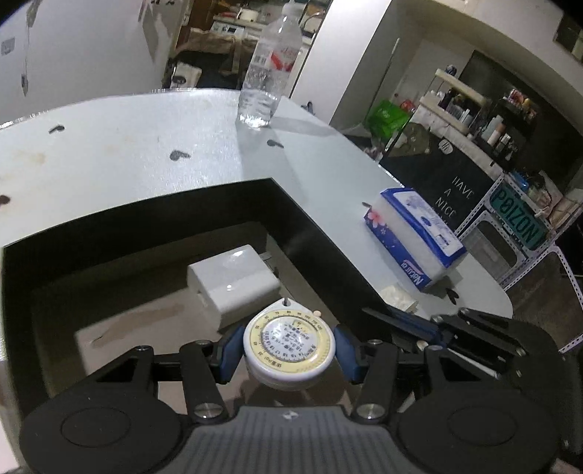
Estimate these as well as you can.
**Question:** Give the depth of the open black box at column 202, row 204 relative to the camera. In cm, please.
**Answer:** The camera is 18.4 cm from the open black box at column 202, row 204.

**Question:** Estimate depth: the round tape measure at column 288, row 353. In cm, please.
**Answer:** Roughly 11.8 cm.

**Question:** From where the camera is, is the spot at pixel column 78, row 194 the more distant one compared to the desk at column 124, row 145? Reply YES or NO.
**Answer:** NO

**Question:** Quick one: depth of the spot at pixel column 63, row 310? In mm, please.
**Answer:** About 138 mm.

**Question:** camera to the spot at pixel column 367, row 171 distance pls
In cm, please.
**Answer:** That's 47.2 cm.

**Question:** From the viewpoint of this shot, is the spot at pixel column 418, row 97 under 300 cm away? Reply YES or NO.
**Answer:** YES

